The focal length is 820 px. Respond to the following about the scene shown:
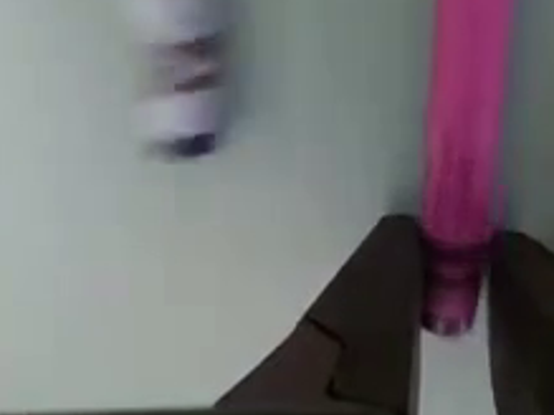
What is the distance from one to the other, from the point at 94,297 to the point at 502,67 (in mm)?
66

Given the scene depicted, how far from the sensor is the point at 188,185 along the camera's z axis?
0.11 m

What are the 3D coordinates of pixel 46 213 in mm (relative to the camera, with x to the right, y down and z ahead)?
(-30, 1, 116)

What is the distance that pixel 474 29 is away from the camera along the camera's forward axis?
87 mm

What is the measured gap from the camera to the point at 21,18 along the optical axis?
0.10m

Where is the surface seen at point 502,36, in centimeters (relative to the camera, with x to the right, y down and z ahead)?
(2.5, -1.9, 8.7)

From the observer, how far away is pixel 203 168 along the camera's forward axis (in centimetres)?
10.8

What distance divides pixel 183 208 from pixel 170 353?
0.080ft

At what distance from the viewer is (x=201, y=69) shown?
0.331 ft

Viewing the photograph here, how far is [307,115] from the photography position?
102 millimetres

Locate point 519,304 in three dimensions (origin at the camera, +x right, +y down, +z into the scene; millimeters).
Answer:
(27, 11, 89)

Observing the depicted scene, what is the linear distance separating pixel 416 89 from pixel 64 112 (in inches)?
1.75

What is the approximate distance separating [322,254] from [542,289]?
0.115ft

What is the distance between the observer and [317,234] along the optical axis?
0.11 m

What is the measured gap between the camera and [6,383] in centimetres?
13.3

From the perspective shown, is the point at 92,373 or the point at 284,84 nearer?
the point at 284,84

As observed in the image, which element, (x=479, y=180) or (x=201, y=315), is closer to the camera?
(x=479, y=180)

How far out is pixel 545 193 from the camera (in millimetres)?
102

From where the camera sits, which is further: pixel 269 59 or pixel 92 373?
pixel 92 373

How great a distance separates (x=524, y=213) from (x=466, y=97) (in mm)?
21
